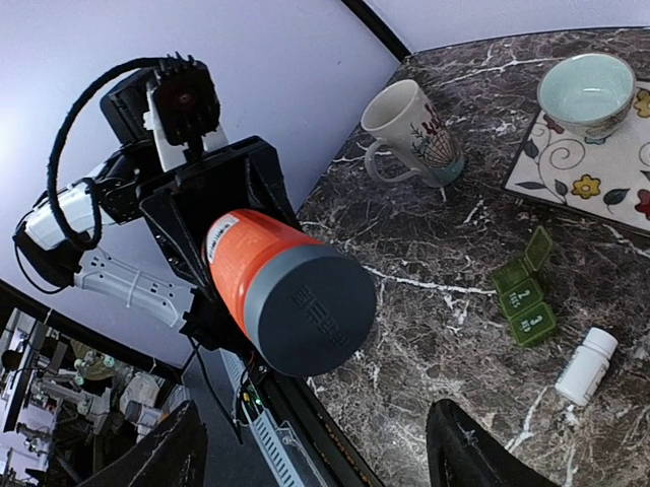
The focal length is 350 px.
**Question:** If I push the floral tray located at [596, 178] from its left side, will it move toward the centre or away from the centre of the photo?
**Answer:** Away from the centre.

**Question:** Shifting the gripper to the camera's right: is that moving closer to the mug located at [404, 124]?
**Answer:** Yes.

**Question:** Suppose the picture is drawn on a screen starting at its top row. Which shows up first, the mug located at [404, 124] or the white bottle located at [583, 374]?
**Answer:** The mug.

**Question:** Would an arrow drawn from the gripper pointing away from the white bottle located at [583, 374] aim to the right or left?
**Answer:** Left.

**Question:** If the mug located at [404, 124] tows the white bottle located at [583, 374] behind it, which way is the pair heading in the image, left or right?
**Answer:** Left.

